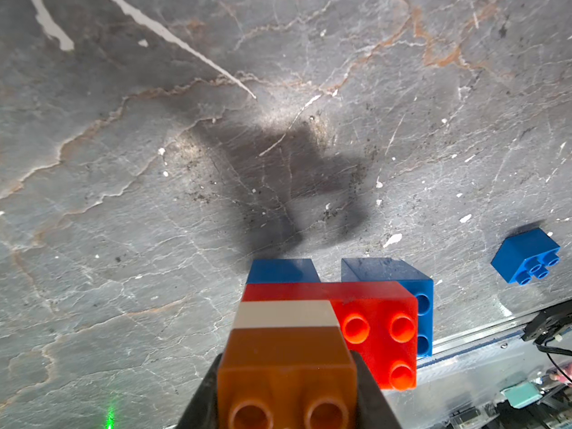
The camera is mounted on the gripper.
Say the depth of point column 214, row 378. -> 79mm.
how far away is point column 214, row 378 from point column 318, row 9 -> 103mm.
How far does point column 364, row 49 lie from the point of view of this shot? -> 105mm.
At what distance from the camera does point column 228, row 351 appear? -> 73mm.
